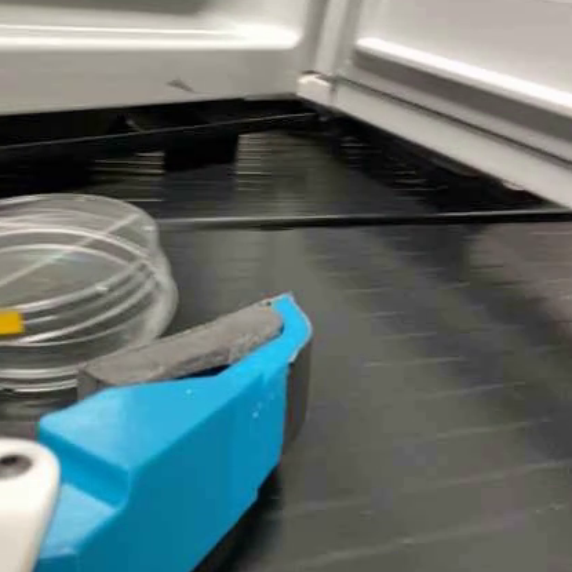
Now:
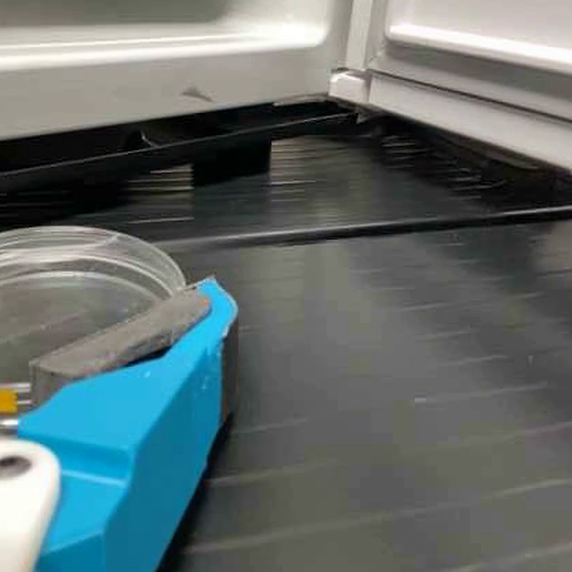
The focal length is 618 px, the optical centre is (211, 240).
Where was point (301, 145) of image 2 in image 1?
[264, 139]
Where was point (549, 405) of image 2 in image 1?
[469, 373]
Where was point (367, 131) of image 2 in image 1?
[327, 130]
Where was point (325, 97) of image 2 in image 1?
[293, 96]
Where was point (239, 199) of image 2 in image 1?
[212, 185]
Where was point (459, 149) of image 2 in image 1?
[409, 154]
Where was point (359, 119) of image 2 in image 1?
[320, 118]
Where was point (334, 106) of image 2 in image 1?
[299, 105]
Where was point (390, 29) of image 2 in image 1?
[359, 41]
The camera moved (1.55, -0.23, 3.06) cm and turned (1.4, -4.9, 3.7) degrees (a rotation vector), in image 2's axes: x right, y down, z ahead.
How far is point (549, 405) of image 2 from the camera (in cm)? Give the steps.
In image 1: (469, 373)
Lens distortion: small
Without the rotation = (469, 373) rotated by (-1.4, 4.9, -3.7) degrees = (544, 375)
Disparity in y = 375 - 405 = -30 px
Pixels from centre = 375 - 240 = 135 px
Depth = (focal length * move down - pixels from centre * move ahead) / disparity = (618 * (-0.23) - 135 * 3.06) / (-30) = (-142.14 - 413.1) / (-30) = -555.24 / (-30) = 18.5 cm
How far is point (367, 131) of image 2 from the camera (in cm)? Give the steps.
In image 1: (327, 130)
Lens distortion: small
Without the rotation = (327, 130) rotated by (-1.4, 4.9, -3.7) degrees = (375, 134)
Disparity in x = 375 - 367 = 8 px, too small to triangulate
Depth: about 45.7 cm
